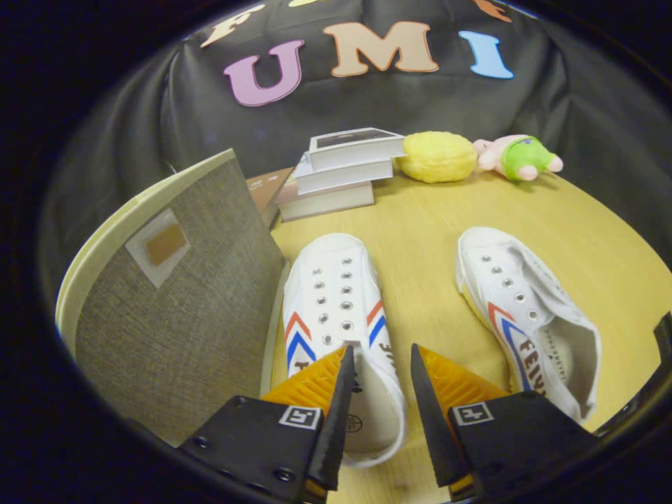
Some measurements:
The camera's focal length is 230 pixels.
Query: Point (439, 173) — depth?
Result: Point (439, 173) sits 34.9 centimetres from the camera.
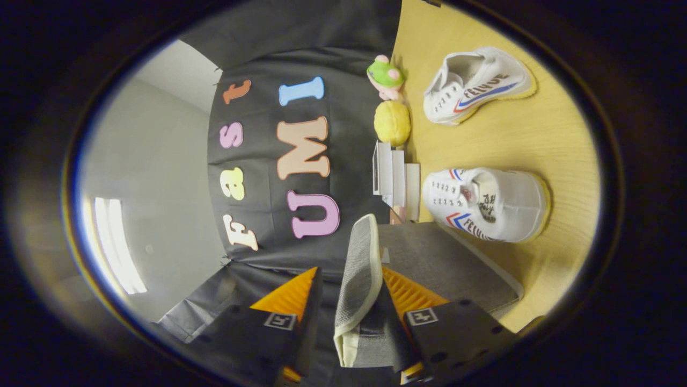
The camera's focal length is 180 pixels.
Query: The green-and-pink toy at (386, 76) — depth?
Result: The green-and-pink toy at (386, 76) sits 39.5 centimetres from the camera.
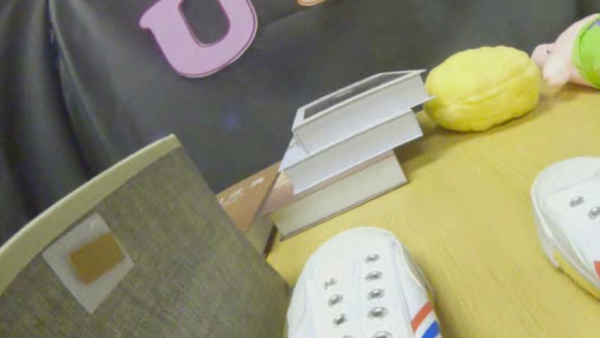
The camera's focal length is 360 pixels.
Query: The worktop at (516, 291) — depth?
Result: The worktop at (516, 291) sits 16.6 centimetres from the camera.
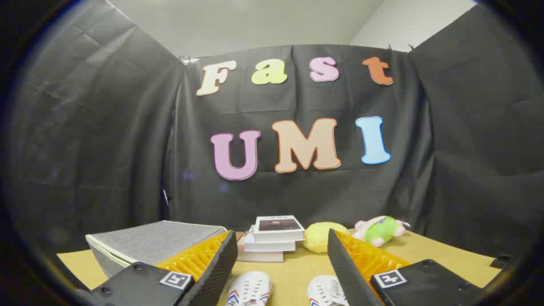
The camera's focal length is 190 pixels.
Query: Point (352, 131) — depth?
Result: Point (352, 131) sits 99.6 centimetres from the camera.
